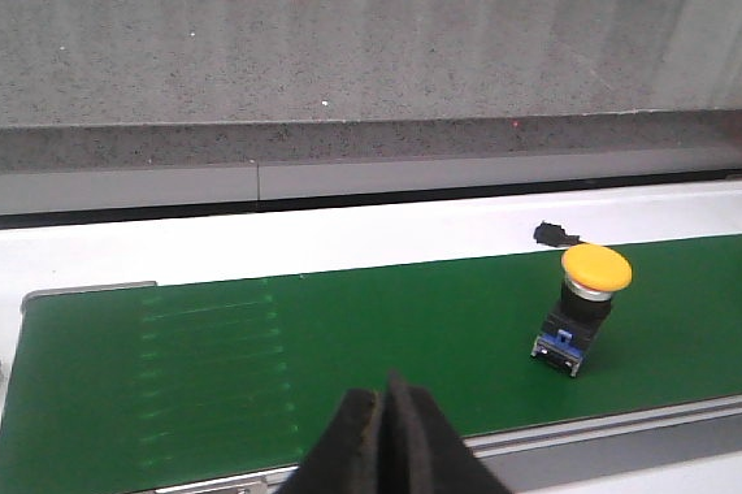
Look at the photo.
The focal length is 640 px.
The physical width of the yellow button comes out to 1.4 in.
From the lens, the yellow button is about 13.5 in away.
